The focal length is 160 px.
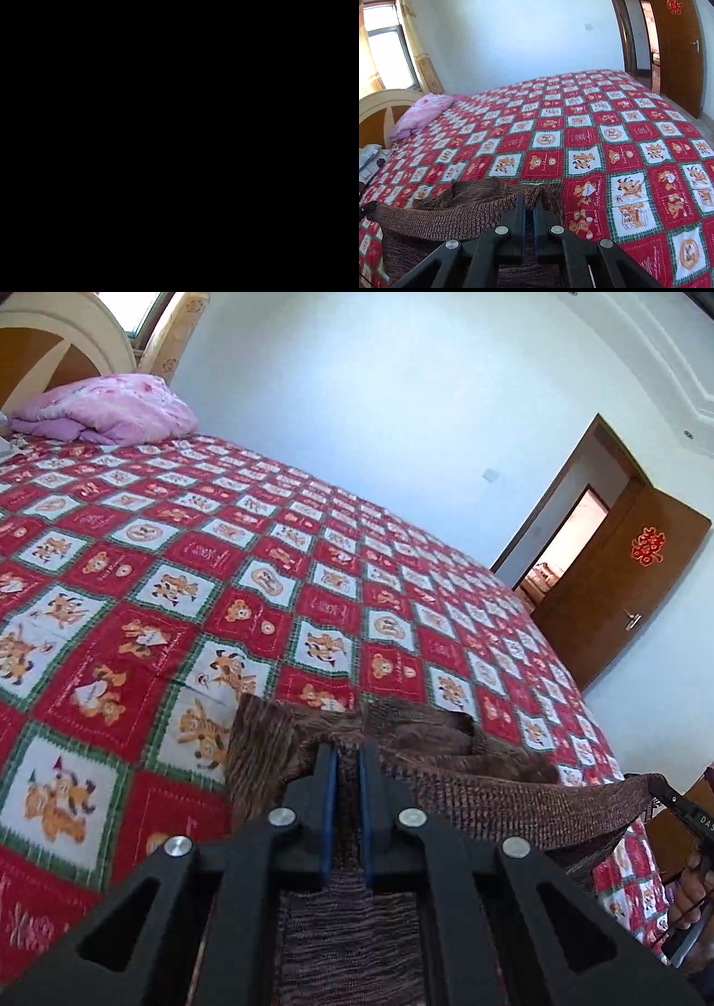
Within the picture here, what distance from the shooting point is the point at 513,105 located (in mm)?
794

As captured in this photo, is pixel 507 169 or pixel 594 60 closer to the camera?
pixel 507 169

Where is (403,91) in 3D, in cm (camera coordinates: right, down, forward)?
(-134.6, -58.2, 116.2)

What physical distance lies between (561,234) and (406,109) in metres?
1.802

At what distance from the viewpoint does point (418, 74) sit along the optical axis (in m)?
1.343

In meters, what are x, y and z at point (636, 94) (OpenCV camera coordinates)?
(0.442, -0.228, 0.587)

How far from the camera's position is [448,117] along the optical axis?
98.8 cm

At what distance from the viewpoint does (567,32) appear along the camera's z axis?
165.3 centimetres

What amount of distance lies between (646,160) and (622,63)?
210.9cm

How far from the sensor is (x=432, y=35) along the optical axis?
155.9cm

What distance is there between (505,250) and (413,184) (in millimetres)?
574

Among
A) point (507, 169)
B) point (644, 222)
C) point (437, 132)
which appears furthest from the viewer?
point (437, 132)

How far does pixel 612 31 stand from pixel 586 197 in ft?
7.398

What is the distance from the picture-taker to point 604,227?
215 mm

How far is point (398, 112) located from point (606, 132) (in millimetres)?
1703

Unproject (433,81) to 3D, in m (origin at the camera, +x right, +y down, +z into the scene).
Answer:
(-1.230, -0.792, 1.542)

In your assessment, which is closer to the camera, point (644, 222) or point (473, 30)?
point (644, 222)

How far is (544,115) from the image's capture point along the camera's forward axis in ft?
1.934

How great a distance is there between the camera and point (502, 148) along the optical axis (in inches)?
18.38

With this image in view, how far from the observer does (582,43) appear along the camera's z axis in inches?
67.42

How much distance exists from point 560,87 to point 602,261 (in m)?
0.921

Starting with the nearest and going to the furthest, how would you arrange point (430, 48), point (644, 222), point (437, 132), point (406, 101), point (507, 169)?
1. point (644, 222)
2. point (507, 169)
3. point (437, 132)
4. point (406, 101)
5. point (430, 48)

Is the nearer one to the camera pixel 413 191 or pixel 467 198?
pixel 467 198
